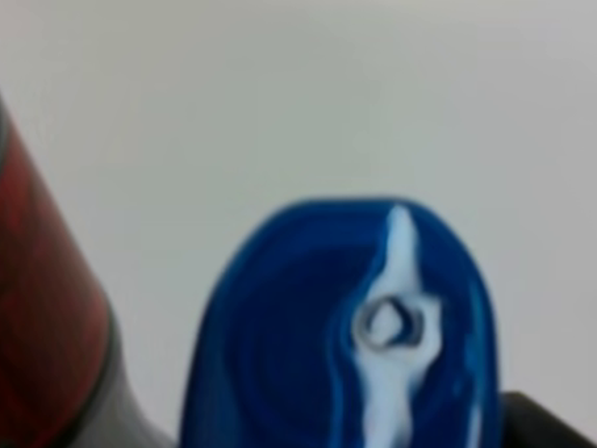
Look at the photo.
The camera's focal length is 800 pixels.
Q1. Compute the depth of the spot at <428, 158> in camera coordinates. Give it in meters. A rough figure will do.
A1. 0.31

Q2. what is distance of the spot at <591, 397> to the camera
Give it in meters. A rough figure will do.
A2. 0.23

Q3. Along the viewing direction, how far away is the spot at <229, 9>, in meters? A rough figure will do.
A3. 0.39

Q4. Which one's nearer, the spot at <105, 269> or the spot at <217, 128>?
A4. spot at <105, 269>

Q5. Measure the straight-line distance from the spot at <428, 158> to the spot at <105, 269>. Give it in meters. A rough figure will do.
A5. 0.13

